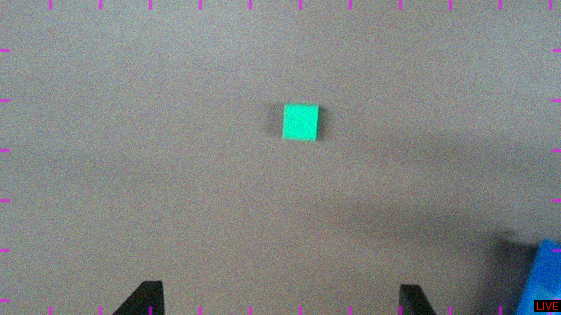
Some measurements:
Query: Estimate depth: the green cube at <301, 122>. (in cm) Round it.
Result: About 41 centimeters
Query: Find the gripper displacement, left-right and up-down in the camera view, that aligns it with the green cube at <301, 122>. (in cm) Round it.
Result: Right 0 centimeters, up 8 centimeters
